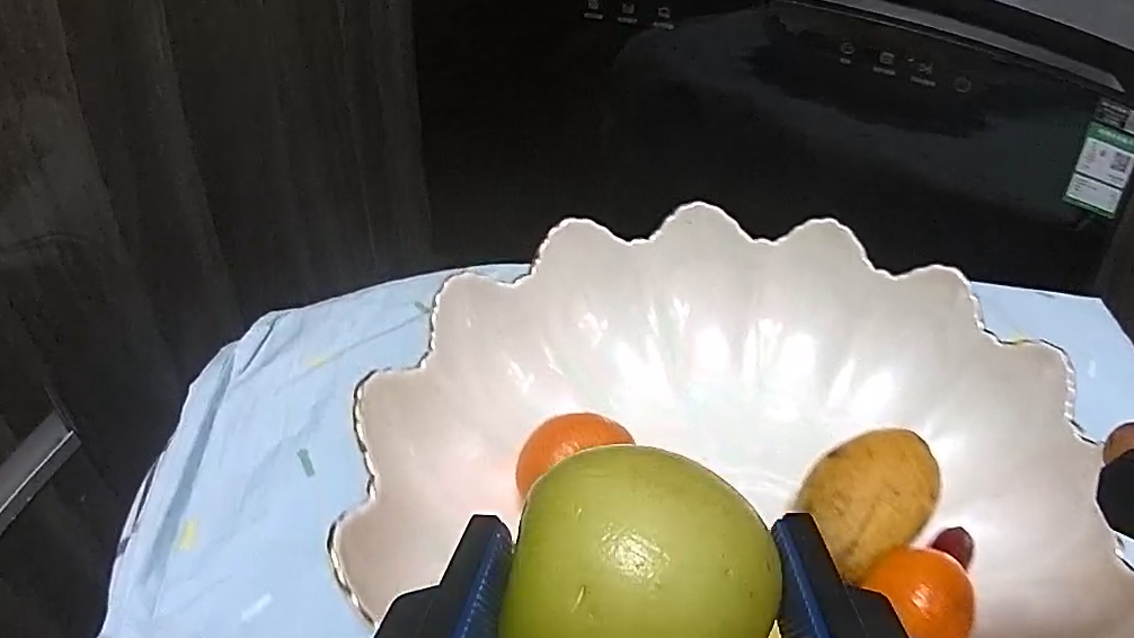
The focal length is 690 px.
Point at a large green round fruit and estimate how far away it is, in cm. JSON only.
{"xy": [644, 573], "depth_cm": 9.2}
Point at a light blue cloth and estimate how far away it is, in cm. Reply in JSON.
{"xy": [224, 599], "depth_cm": 21.9}
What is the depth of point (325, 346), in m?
0.328
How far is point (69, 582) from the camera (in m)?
0.363
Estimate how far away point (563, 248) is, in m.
0.297
